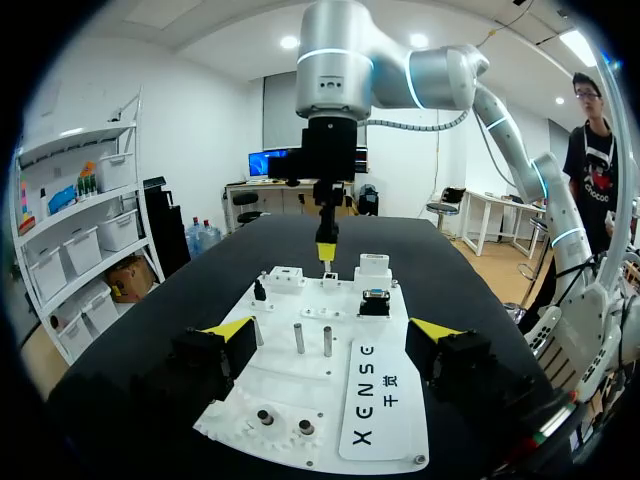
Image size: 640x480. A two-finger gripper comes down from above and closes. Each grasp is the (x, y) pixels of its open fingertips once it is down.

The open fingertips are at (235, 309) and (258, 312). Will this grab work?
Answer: No

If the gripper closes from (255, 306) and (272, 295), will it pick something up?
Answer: Yes

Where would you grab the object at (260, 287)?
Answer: [[245, 303], [277, 295]]

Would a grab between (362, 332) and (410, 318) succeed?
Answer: No

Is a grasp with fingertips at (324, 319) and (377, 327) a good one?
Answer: No

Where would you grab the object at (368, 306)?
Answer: [[350, 317], [394, 303]]

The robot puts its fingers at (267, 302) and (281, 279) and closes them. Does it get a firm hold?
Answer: No

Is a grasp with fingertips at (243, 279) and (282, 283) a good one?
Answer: No

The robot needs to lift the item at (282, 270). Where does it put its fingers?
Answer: [[267, 279], [309, 281]]

